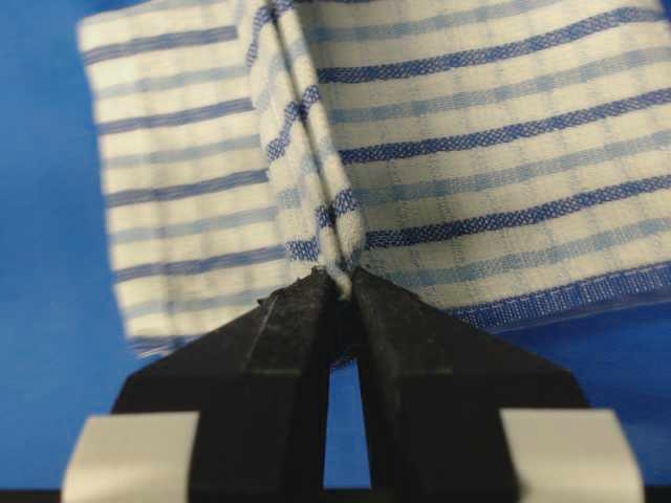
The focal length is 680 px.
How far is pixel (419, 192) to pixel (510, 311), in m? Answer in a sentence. The vector from pixel (419, 192) to pixel (510, 311) has a length of 0.043 metres.
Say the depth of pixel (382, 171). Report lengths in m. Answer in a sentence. Pixel (382, 171) sits 0.200 metres from the camera.
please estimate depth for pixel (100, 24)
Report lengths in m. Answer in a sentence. From the viewpoint of this photo, pixel (100, 24) is 0.220 metres away.
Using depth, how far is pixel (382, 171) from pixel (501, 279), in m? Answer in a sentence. In the real scene, pixel (382, 171) and pixel (501, 279) are separated by 0.046 metres, point to point.
